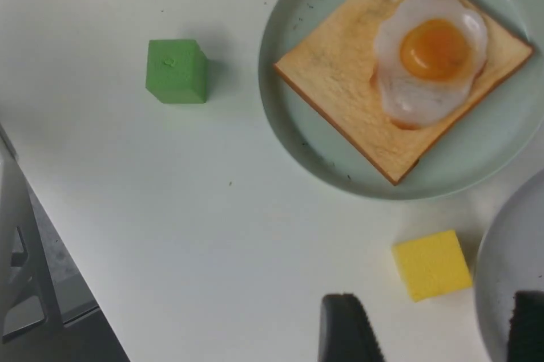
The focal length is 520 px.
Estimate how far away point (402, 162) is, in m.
0.332
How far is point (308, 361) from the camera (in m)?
0.349
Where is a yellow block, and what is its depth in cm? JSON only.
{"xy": [429, 256], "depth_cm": 30.6}
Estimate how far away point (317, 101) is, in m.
0.349
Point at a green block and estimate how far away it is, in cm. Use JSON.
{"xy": [175, 60], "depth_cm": 36.0}
